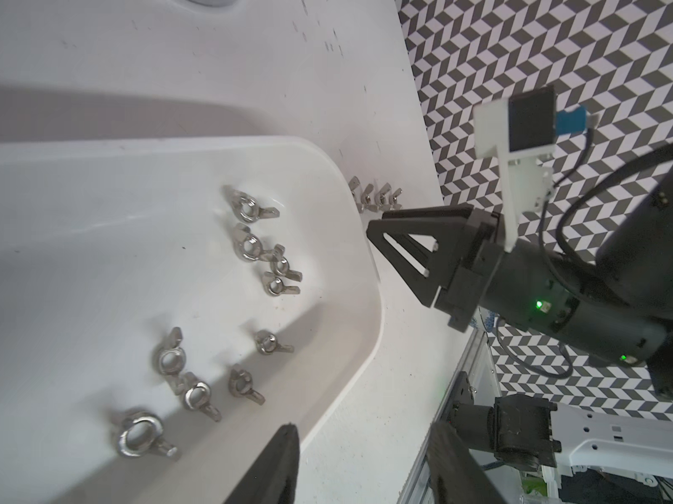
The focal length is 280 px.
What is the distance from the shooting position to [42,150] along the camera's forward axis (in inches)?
3.71

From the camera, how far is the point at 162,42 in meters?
0.202

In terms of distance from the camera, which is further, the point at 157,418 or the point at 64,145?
the point at 157,418

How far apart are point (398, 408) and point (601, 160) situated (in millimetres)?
525

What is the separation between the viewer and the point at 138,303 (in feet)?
0.522

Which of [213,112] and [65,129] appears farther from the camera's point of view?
[213,112]

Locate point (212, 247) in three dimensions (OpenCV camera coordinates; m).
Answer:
(-0.084, -0.002, 0.196)

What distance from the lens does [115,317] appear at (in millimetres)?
151

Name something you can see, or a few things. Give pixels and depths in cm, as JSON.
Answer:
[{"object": "box", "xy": [54, 219], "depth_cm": 14.3}]

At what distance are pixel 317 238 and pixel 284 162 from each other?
2.78 inches

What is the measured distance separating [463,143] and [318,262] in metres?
0.493

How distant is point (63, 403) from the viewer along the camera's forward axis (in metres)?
0.132

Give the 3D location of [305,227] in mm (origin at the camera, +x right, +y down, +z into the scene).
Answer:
(-26, -20, 252)

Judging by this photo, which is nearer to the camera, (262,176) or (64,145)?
(64,145)

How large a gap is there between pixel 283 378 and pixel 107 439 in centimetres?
10.1

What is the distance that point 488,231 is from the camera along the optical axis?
19.9cm

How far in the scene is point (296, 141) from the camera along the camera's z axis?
0.615 feet

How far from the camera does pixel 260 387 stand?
0.199m
